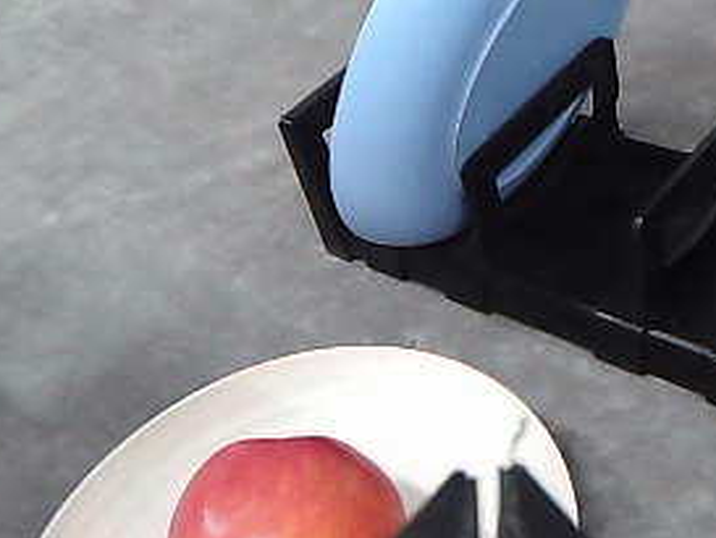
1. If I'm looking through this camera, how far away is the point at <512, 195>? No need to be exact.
51cm
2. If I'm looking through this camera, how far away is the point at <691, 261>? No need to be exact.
48cm
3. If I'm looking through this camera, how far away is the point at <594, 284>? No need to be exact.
50cm
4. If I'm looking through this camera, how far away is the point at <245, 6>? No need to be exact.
79cm
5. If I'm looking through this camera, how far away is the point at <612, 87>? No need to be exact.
53cm
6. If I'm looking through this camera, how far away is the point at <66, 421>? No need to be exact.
54cm
